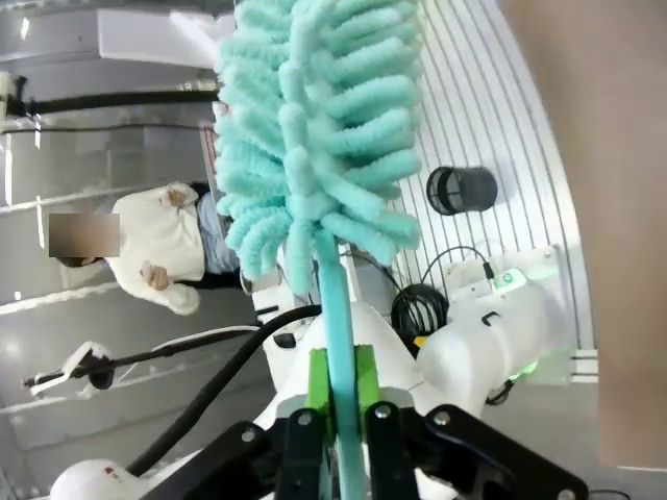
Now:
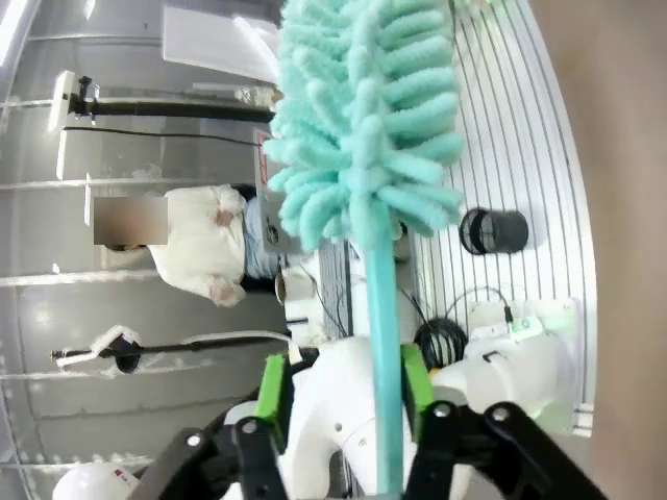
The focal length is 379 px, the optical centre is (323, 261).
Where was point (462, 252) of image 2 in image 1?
[430, 214]
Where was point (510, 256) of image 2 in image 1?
[481, 213]
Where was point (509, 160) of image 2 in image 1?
[468, 116]
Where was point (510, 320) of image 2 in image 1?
[491, 276]
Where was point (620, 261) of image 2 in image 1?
[599, 201]
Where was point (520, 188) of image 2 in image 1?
[483, 142]
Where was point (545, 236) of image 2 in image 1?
[515, 188]
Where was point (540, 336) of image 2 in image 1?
[524, 288]
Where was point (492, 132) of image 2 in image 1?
[447, 91]
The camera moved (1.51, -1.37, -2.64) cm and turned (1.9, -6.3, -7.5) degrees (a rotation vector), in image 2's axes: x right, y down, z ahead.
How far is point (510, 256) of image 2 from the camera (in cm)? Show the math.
In image 1: (481, 213)
Lens distortion: too large to triangulate
Estimated depth ≈ 53.6 cm
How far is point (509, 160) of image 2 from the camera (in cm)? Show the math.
In image 1: (468, 116)
Lens distortion: too large to triangulate
Estimated depth ≈ 52.7 cm
